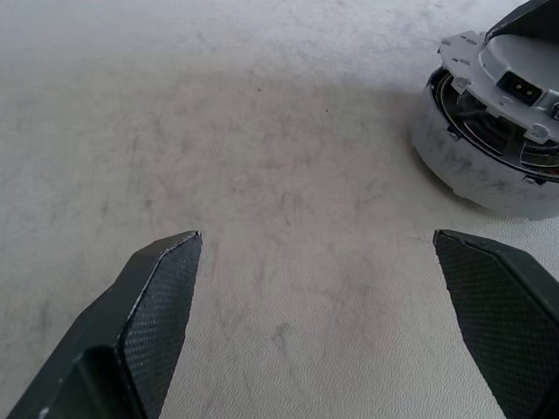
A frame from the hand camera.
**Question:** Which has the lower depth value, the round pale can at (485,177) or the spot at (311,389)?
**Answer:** spot at (311,389)

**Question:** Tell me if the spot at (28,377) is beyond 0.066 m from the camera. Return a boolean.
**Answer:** true

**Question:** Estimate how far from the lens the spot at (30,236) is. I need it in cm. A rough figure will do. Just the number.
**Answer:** 11

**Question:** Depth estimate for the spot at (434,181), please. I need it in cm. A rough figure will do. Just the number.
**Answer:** 15

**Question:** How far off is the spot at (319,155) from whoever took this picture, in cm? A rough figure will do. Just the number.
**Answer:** 15

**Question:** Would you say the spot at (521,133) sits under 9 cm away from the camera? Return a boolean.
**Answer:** false

